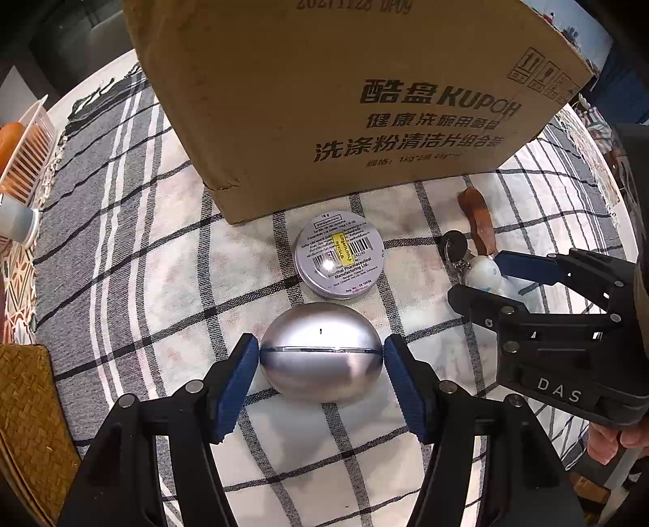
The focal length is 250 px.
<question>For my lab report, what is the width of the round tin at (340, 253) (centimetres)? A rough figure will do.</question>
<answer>5</answer>
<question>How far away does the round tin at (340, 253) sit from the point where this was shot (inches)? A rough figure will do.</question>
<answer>5</answer>
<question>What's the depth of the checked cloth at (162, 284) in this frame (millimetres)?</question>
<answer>138</answer>
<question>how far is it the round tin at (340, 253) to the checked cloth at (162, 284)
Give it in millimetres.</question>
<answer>114</answer>
